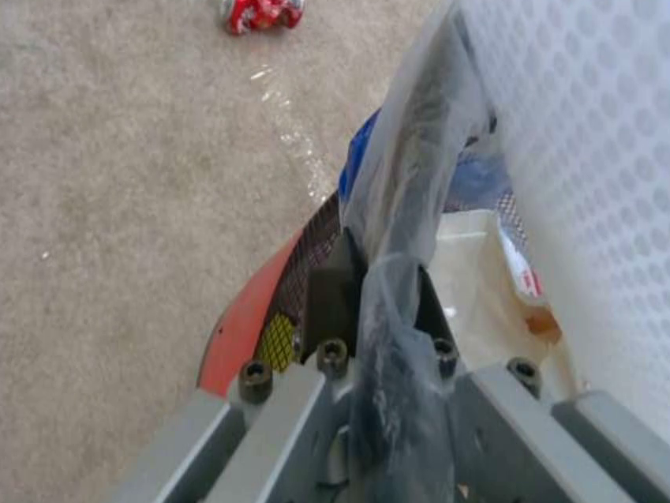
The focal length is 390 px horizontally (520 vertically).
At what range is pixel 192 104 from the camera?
50.1 cm

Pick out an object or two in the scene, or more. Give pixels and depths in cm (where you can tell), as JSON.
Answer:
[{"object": "bin", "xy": [243, 323]}, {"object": "red crumpled wrapper", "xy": [264, 3], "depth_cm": 56.6}]

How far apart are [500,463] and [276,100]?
1.780 feet

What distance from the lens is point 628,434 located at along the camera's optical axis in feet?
0.240

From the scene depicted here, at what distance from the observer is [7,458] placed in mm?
305

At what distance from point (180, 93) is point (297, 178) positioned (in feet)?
0.564

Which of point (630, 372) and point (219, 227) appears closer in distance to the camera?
point (630, 372)

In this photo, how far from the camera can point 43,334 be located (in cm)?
34.4

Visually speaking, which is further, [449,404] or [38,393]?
[38,393]

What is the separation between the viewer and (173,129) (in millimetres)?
477

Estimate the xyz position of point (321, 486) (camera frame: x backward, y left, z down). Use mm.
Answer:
(-90, 3, 41)

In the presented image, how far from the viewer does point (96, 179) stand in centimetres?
41.4

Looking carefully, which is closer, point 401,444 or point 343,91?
point 401,444

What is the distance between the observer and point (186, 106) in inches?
19.55

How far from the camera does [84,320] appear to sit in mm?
363

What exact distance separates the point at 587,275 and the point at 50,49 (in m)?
0.552

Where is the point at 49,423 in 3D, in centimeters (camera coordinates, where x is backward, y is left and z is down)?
(-32.4, 24.7, 11.2)

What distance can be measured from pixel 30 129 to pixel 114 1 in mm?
185
